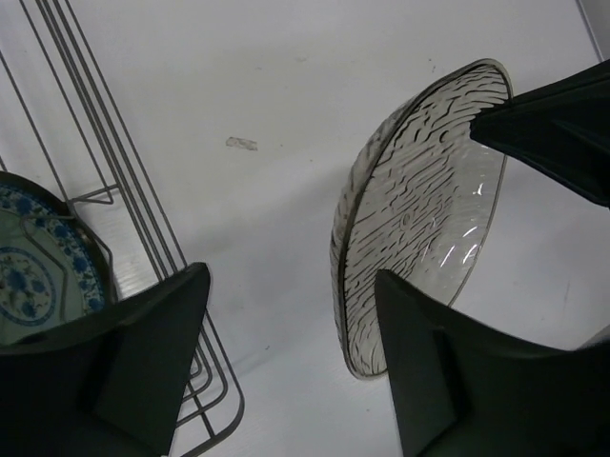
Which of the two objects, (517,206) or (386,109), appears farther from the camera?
(517,206)

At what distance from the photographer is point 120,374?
79mm

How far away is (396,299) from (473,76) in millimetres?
112

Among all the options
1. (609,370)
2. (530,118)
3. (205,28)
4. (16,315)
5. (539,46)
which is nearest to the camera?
(609,370)

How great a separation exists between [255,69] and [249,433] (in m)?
0.352

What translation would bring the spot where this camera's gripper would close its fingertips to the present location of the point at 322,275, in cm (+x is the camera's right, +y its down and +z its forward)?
(2.4, 2.7, 22.8)

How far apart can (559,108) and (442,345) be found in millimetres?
158

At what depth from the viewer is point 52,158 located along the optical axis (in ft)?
1.023

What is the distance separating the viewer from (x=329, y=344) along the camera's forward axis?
37.3cm

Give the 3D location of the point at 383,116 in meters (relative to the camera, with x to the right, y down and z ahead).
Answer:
(0.088, -0.129, 0.419)

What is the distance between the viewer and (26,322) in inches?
8.69

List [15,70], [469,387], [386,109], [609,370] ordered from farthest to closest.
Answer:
[386,109]
[15,70]
[469,387]
[609,370]

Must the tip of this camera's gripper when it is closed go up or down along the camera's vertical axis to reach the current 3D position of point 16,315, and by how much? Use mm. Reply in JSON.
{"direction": "down", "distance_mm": 32}

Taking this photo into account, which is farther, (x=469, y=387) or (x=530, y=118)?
(x=530, y=118)

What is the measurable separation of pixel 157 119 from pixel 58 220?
12.4 cm

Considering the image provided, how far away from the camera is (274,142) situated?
37.5cm

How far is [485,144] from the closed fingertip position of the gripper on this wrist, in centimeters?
12.9

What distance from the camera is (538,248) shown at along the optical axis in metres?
0.471

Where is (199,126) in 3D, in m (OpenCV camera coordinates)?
(-0.100, -0.100, 0.354)

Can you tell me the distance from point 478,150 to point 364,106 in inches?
8.85

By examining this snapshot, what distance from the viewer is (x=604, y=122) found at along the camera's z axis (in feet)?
0.566

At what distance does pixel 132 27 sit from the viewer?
1.126 ft

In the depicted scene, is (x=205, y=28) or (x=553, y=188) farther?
(x=553, y=188)

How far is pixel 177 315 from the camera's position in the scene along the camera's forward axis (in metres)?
0.112

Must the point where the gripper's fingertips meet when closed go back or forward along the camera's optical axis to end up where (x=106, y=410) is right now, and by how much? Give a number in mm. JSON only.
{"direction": "back", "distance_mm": 76}

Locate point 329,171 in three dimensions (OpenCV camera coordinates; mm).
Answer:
(25, -63, 391)
